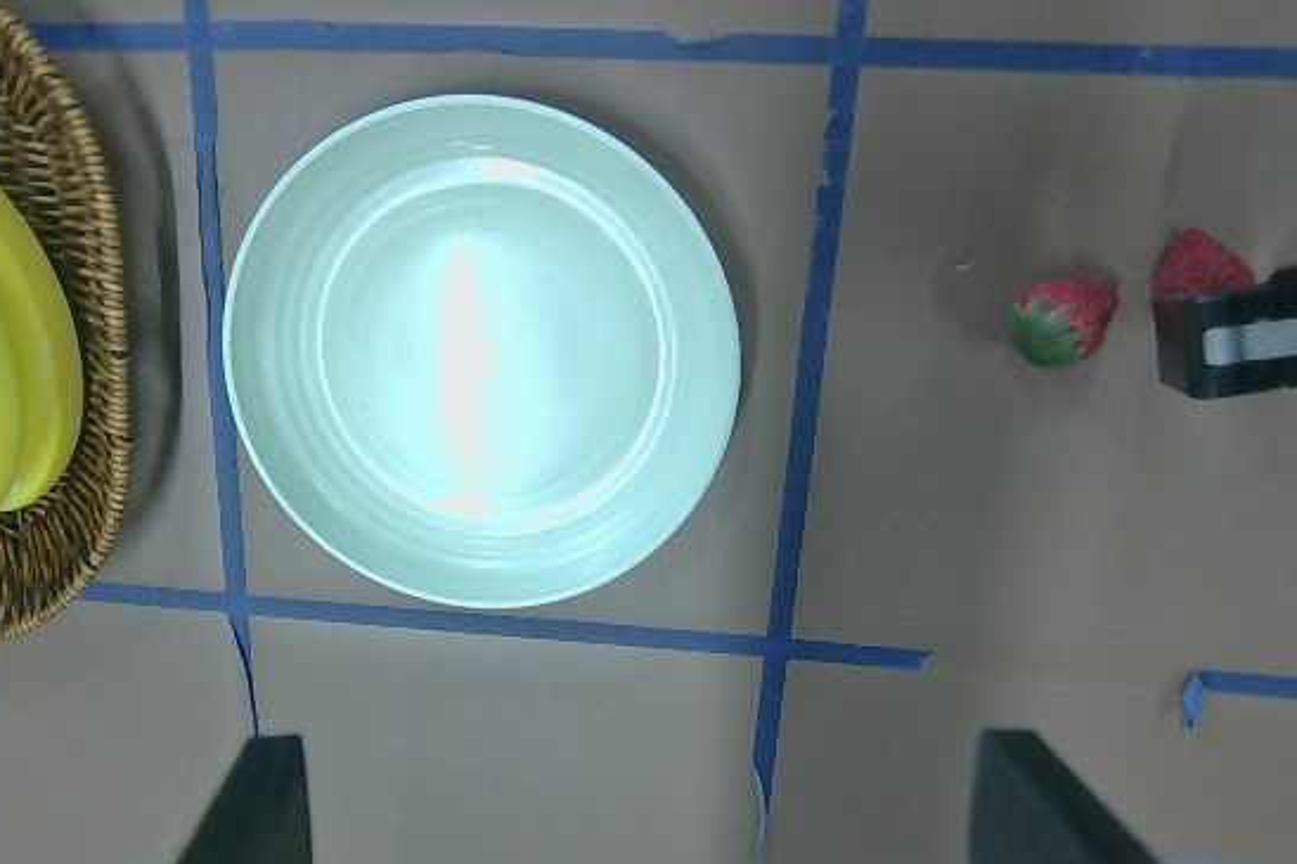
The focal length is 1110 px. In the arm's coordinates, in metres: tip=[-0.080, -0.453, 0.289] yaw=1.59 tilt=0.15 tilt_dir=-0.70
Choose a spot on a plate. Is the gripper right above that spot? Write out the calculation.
Plate: at (484, 337)
Going straight down, the gripper lands at: (676, 361)
Gap right in the picture ≈ -0.076 m
Gap up in the picture ≈ 0.007 m
Picture right, in the arm's axes = (cos(yaw), sin(yaw)) = (cos(1.59), sin(1.59)) = (-0.019, 1.000)
Picture up, in the arm's axes = (-sin(yaw), cos(yaw)) = (-1.000, -0.019)
Move = gap right × picture right + gap up × picture up = -0.076 × (-0.019, 1.000) + 0.007 × (-1.000, -0.019) = (-0.006, -0.076) m
New position = tip + move = (-0.080, -0.453) + (-0.006, -0.076) = (-0.086, -0.529) m
Distance to move = √((-0.006)² + (-0.076)²) = 0.076 m
Lined up (within 0.02 m)? 0.076 ≥ 0.02, so no
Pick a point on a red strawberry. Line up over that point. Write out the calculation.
Red strawberry: at (1063, 316)
Going straight down, the gripper lands at: (676, 361)
Gap right in the picture ≈ 0.133 m
Gap up in the picture ≈ 0.020 m
Picture right, in the arm's axes = (cos(yaw), sin(yaw)) = (cos(1.59), sin(1.59)) = (-0.019, 1.000)
Picture up, in the arm's axes = (-sin(yaw), cos(yaw)) = (-1.000, -0.019)
Move = gap right × picture right + gap up × picture up = 0.133 × (-0.019, 1.000) + 0.020 × (-1.000, -0.019) = (-0.023, 0.133) m
New position = tip + move = (-0.080, -0.453) + (-0.023, 0.133) = (-0.103, -0.320) m
Distance to move = √((-0.023)² + 0.133²) = 0.135 m
Lined up to begin with (within 0.02 m)? 0.135 ≥ 0.02, so no
